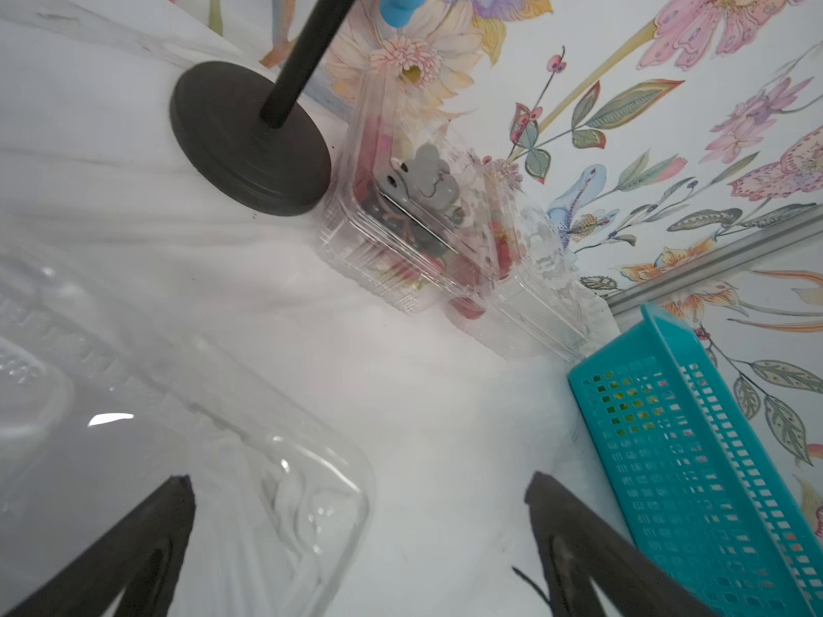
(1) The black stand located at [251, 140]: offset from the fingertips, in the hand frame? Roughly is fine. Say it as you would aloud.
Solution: Left seven centimetres, up seven centimetres, forward seventeen centimetres
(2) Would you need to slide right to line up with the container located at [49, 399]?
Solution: No
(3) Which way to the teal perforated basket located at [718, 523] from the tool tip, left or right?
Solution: Right
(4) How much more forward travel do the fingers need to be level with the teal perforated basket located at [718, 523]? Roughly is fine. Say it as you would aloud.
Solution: Eleven centimetres
